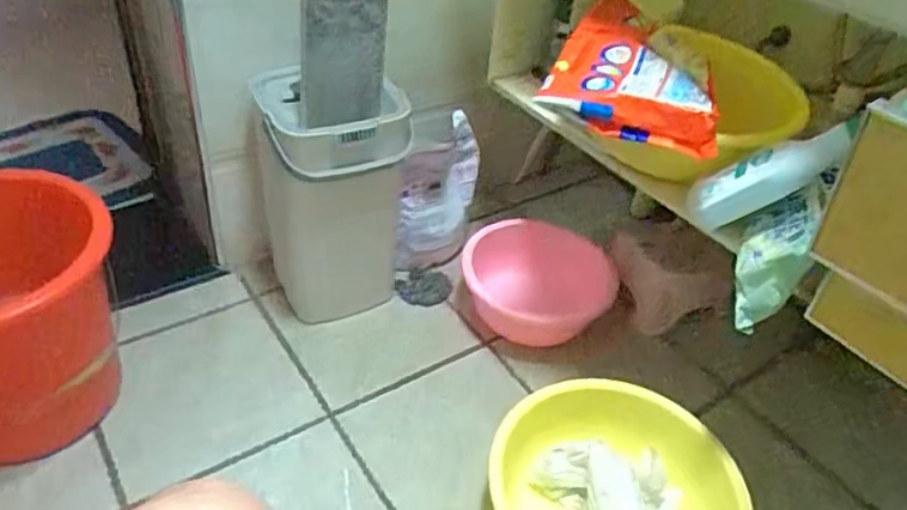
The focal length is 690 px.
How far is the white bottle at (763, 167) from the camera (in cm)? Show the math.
Edge pixels: (688, 212), (856, 131)
Physical size ≈ 21.9 cm
Size in pixels = sqrt((856 - 688)^2 + (212 - 131)^2) = 187 px
Depth = focal length * physical size / size in pixels = 690 * 21.9 / 187 = 80.8 cm
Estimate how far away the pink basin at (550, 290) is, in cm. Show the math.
Edge pixels: (463, 279), (619, 279)
Physical size ≈ 28.3 cm
Size in pixels = 619 - 463 = 156 px
Depth = focal length * physical size / size in pixels = 690 * 28.3 / 156 = 125.2 cm
